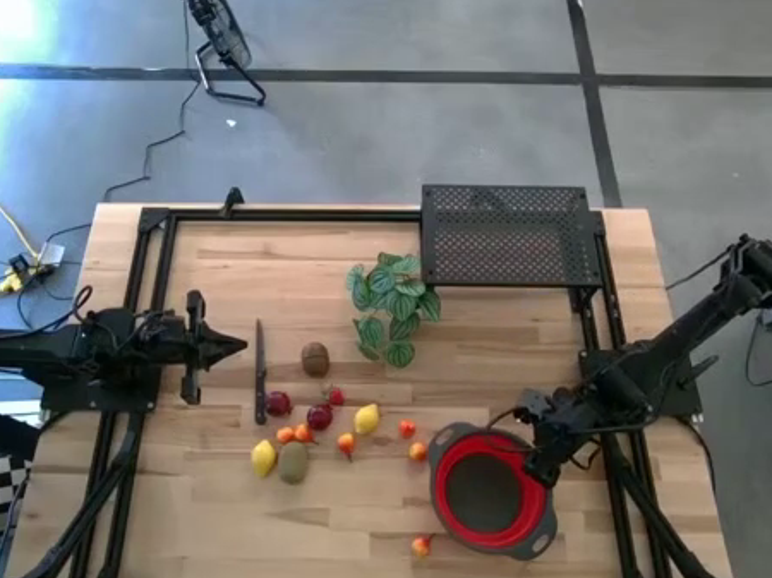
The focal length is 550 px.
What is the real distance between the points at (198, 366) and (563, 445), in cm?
55.5
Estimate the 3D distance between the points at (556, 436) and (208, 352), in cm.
53.3
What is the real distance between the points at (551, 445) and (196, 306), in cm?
57.8
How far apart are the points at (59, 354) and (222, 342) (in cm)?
24.9
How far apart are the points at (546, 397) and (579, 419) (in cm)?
13.8
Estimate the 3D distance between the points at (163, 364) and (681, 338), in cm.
75.1
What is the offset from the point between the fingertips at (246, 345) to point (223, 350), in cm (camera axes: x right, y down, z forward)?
-3.2, 0.7, -1.7
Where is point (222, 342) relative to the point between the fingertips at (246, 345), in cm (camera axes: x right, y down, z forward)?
-3.6, -0.6, -1.2
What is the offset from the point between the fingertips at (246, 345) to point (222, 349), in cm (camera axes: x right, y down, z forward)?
-3.5, 0.4, -1.7
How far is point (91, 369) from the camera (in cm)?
85.8
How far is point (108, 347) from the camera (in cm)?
78.4
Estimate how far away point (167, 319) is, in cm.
81.8
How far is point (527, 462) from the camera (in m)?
0.81
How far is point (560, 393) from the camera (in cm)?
92.0
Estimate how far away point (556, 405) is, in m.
0.85
